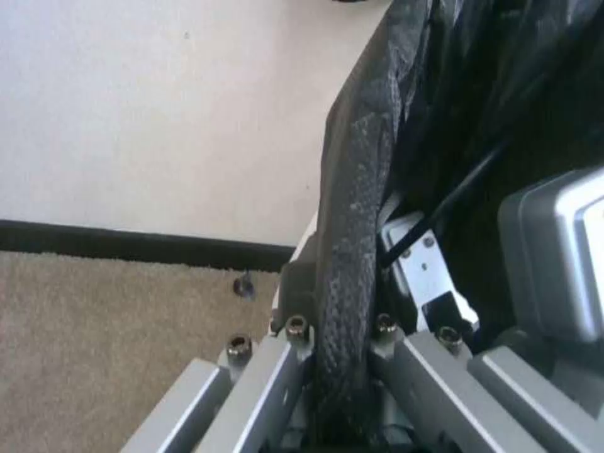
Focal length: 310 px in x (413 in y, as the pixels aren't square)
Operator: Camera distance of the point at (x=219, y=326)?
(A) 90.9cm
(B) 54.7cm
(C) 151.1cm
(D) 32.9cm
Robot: B
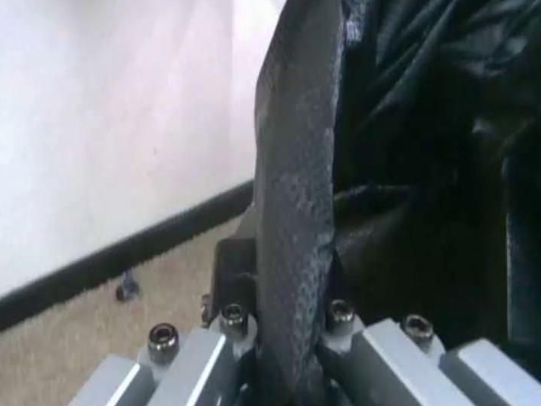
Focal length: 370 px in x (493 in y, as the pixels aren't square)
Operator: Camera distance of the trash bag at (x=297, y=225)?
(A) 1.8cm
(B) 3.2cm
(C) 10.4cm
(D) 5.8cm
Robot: C
